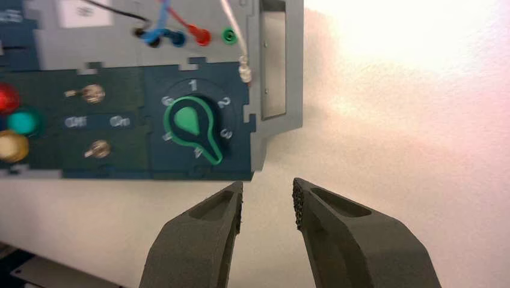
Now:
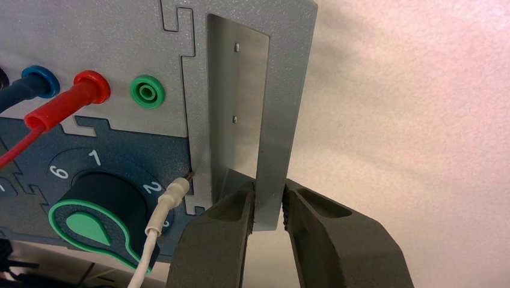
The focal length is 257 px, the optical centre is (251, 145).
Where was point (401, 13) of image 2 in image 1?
[337, 44]
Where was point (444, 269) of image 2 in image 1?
[438, 251]
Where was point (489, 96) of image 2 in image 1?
[402, 86]
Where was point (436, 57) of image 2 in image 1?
[363, 65]
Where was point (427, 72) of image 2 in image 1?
[362, 75]
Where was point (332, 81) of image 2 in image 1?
[308, 86]
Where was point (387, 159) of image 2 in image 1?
[356, 139]
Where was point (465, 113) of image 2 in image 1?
[394, 99]
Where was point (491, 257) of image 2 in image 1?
[469, 229]
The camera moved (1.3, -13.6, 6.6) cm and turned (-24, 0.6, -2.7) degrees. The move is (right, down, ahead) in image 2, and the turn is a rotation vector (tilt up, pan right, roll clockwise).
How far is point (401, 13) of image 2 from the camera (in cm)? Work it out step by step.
Same point in image 1: (337, 44)
Lens distortion: small
Without the rotation = (337, 44) rotated by (24, -0.6, 2.7) degrees = (370, -109)
Shift in y = -109 - 13 = -122 px
Pixels from centre = -109 - 145 = -254 px
Depth = (focal length * move down - pixels from centre * move ahead) / shift = (257 * (-13.6) - (-254) * 6.6) / (-122) = (-3495.2 - (-1676.4)) / (-122) = -1818.8 / (-122) = 14.9 cm
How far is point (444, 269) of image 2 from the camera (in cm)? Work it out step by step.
Same point in image 1: (438, 251)
Lens distortion: small
Without the rotation = (438, 251) rotated by (24, -0.6, 2.7) degrees = (417, 145)
Shift in y = 145 - 269 = -124 px
Pixels from centre = 145 - 145 = 0 px
Depth = (focal length * move down - pixels from centre * move ahead) / shift = (257 * (-13.6) - 0 * 6.6) / (-124) = (-3495.2 - 0) / (-124) = -3495.2 / (-124) = 28.2 cm
